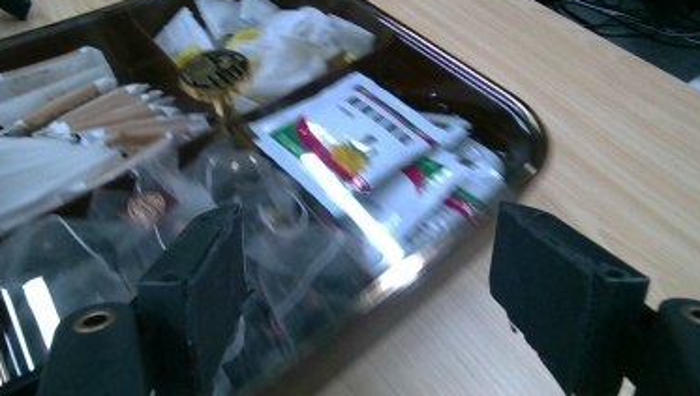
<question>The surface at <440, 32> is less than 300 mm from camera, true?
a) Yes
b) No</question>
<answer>b</answer>
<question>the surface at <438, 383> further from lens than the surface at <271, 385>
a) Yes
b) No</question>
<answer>a</answer>
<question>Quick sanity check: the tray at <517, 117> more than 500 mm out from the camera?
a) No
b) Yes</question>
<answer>a</answer>
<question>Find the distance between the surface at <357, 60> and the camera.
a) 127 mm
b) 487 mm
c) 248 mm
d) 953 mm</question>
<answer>c</answer>
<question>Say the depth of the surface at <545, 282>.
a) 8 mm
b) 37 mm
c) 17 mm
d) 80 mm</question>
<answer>d</answer>
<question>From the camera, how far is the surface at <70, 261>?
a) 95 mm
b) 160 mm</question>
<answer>b</answer>
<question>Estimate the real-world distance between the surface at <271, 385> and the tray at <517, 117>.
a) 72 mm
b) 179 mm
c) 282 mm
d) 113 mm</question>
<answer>b</answer>
